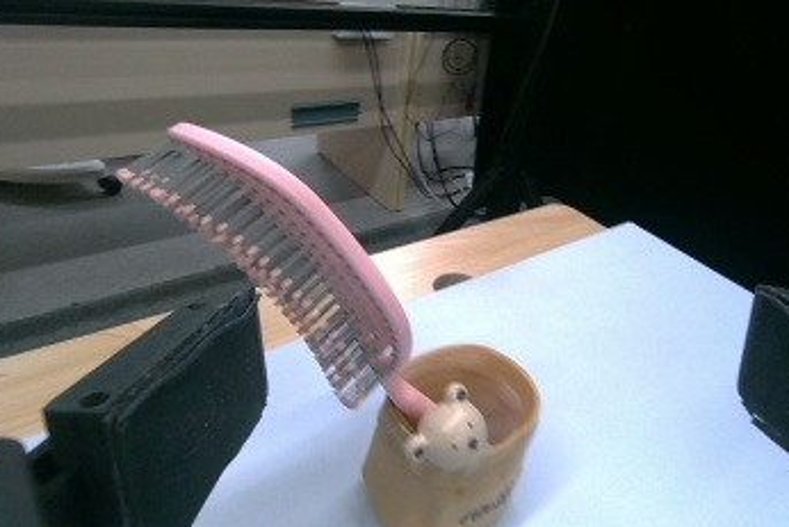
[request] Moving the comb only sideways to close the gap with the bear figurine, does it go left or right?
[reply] Right.
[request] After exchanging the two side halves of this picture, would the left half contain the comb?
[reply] No.
